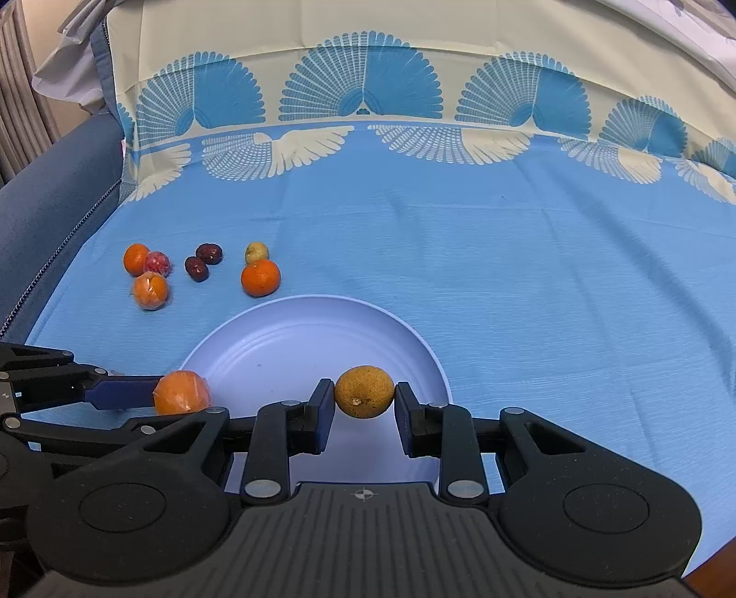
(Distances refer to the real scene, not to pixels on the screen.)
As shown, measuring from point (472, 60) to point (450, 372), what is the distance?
1.672ft

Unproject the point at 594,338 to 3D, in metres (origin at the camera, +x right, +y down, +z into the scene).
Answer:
(0.192, 0.025, 0.243)

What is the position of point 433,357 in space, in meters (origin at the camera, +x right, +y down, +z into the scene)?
(0.044, 0.032, 0.220)

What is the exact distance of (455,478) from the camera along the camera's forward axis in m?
0.06

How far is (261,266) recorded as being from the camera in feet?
1.00

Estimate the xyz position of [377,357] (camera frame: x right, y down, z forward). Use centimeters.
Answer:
(0.9, 3.5, 24.7)

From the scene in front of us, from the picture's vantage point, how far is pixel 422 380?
224mm

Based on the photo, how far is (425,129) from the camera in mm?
500

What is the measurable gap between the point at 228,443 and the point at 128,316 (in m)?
0.31

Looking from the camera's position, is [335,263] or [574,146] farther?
[574,146]

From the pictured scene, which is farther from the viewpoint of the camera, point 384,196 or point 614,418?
point 384,196

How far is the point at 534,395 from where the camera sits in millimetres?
220

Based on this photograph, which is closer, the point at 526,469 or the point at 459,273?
the point at 526,469

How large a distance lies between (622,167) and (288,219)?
0.55m

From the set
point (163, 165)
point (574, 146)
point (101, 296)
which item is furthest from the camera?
point (163, 165)

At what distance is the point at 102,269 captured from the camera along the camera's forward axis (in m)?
0.36

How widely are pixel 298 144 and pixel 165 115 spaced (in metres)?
0.27

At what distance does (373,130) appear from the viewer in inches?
19.79

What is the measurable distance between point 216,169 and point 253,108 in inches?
4.96

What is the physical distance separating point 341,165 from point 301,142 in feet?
0.36

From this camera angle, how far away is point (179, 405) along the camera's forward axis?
0.16m

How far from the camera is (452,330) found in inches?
10.45

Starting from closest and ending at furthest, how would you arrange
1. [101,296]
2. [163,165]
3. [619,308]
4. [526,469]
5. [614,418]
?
[526,469] < [614,418] < [619,308] < [101,296] < [163,165]
